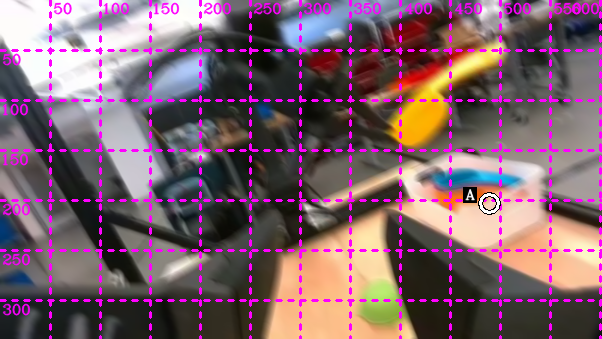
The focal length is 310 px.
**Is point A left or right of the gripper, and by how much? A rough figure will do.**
24 centimeters right.

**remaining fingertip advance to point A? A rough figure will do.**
27 centimeters.

